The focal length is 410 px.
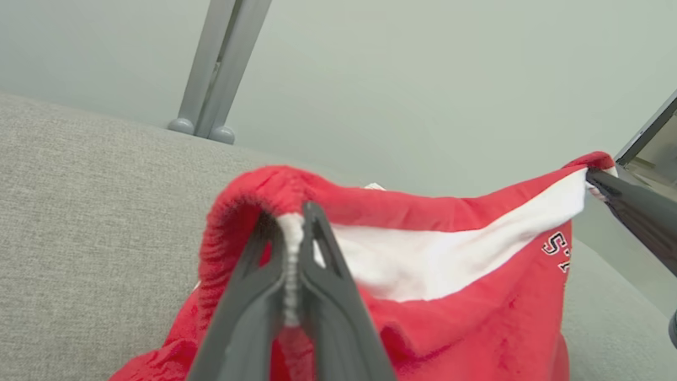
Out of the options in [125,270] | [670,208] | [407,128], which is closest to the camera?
[125,270]

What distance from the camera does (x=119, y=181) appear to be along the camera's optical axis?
0.246 meters

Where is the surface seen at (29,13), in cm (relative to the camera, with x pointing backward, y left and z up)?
(-45.9, 38.3, 22.3)

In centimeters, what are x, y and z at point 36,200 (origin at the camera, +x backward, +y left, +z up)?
(-20.0, 16.2, -0.5)

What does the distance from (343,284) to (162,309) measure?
0.478ft

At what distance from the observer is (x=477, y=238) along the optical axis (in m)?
0.224

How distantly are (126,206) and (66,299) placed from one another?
0.075 m

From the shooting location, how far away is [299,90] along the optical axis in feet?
2.193

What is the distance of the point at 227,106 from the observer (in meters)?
0.640

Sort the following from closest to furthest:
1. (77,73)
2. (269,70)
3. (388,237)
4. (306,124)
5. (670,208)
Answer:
(388,237), (670,208), (77,73), (269,70), (306,124)

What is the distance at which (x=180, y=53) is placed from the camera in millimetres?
561

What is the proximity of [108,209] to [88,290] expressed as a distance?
0.196 feet

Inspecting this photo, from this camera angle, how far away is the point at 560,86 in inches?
34.44

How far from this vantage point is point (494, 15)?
71.7cm

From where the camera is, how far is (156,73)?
0.565 meters

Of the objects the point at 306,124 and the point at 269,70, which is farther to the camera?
the point at 306,124

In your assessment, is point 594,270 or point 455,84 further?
point 455,84

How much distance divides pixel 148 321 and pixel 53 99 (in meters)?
0.508

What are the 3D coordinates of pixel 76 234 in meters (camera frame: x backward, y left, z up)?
(-0.196, 0.136, -0.023)

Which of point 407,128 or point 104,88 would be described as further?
point 407,128

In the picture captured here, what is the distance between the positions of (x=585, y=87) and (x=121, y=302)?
3.208 ft

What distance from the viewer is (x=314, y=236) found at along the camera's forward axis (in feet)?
0.295

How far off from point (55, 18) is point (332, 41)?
38.4cm
